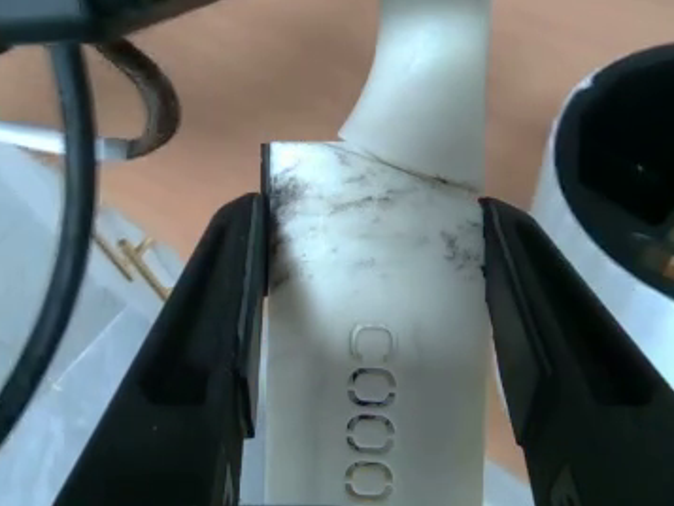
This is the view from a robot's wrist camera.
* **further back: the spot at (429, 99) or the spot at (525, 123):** The spot at (525, 123)
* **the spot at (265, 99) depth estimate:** 615 millimetres
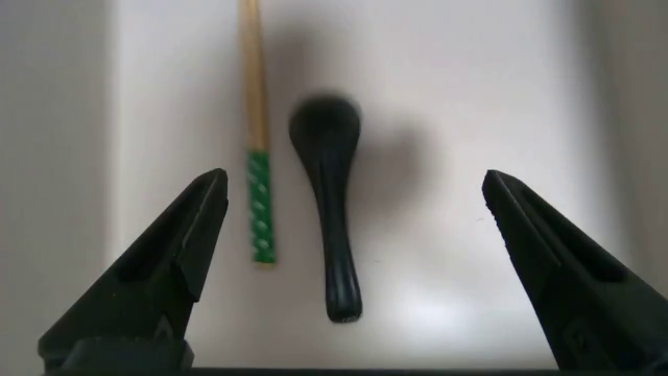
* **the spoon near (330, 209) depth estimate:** 213 millimetres
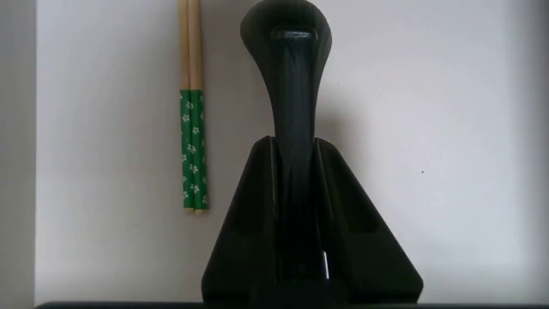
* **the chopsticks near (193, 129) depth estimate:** 177 millimetres
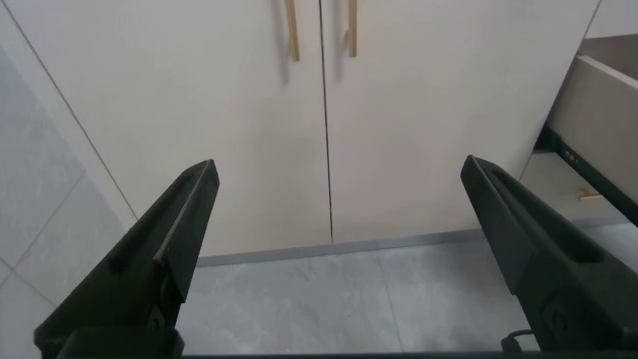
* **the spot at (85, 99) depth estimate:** 503 millimetres
